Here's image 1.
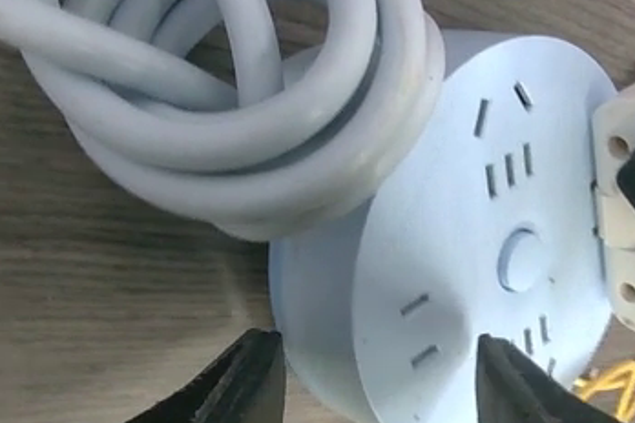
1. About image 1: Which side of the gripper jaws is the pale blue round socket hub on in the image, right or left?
Right
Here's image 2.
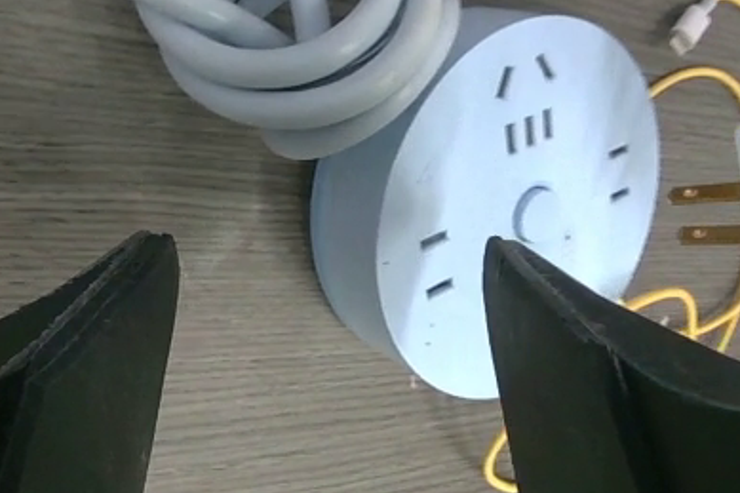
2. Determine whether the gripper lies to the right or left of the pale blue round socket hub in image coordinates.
Left
